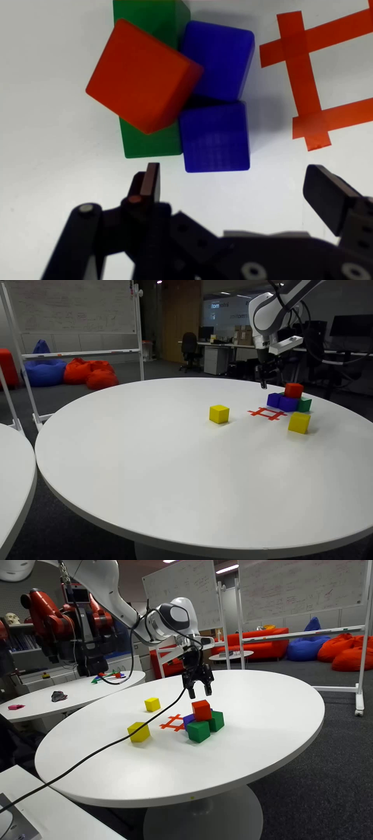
The distance from the camera to the red cube @ (138, 74) is 15.2 centimetres.
The spot at pixel (136, 12) lies at roughly 19.6 centimetres from the camera.
Relative to the camera, the spot at pixel (283, 168) sits at a depth of 23.7 centimetres.
From the viewpoint, the spot at pixel (39, 67) is farther than the spot at pixel (171, 94) by approximately 13.4 centimetres.
The range from the camera to the spot at pixel (20, 170) is 31.4 centimetres.
